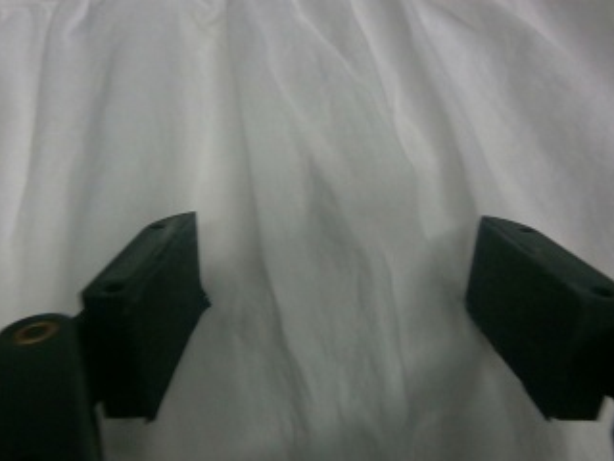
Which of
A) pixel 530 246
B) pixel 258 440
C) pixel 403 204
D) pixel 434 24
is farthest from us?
pixel 434 24

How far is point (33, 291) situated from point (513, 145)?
17.9 cm

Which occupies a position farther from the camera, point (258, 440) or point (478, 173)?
point (478, 173)

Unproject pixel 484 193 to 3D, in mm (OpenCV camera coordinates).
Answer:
(60, -13, 143)

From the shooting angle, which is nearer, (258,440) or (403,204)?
(258,440)

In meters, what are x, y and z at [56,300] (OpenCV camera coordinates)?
(-0.079, 0.022, 0.128)

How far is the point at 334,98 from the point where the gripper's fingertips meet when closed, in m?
0.08

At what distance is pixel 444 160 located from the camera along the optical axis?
0.502 feet

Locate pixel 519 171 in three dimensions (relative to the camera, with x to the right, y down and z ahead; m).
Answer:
(0.077, -0.021, 0.153)

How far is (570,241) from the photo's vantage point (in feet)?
0.44

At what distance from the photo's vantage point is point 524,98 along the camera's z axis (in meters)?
0.17

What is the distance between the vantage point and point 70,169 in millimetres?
161

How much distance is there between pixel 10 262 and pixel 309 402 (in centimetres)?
12.0

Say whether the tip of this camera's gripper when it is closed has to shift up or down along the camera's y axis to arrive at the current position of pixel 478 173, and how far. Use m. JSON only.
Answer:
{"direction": "up", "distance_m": 0.028}

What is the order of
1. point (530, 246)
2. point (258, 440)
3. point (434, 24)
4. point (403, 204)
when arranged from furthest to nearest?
1. point (434, 24)
2. point (403, 204)
3. point (258, 440)
4. point (530, 246)

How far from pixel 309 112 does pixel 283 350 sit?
9.3 centimetres

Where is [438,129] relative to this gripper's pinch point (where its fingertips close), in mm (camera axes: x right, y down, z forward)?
(43, -46, 44)

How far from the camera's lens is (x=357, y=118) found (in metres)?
0.16

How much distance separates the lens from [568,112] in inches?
6.24

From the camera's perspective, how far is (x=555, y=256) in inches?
3.19

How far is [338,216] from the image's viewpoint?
0.13 m

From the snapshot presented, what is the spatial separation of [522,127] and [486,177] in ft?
0.10

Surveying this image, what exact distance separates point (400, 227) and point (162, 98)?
0.11 metres

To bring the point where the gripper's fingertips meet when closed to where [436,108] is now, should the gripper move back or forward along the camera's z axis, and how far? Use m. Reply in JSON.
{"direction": "forward", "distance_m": 0.048}

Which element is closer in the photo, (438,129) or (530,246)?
(530,246)

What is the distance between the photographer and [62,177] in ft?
0.52

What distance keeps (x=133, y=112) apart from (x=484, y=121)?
139 mm
